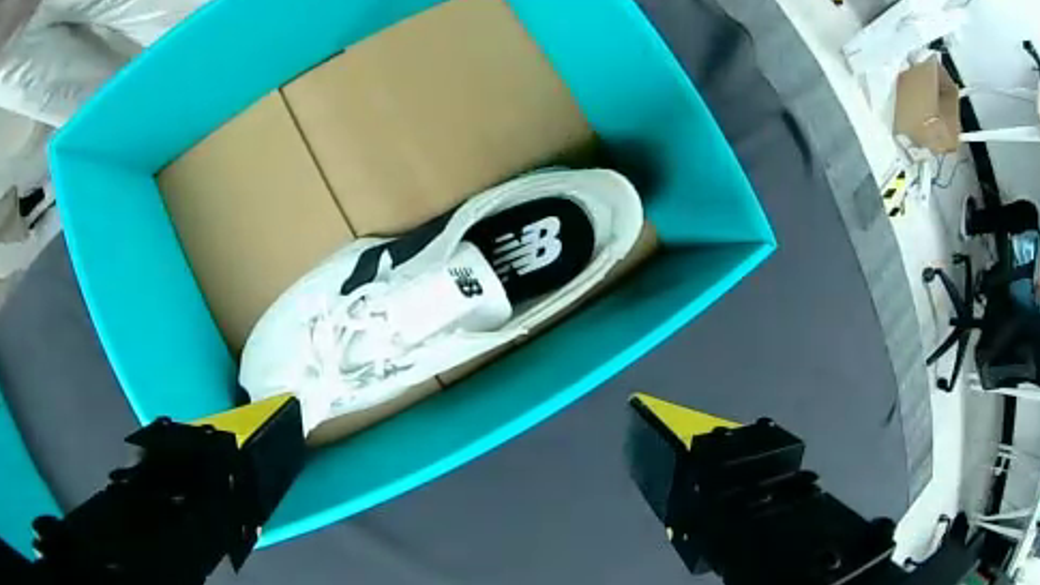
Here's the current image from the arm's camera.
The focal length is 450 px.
### Can you estimate how wide the shoe at (393,311) actually is in cm? Tell me briefly.
The true width of the shoe at (393,311) is 8.5cm.

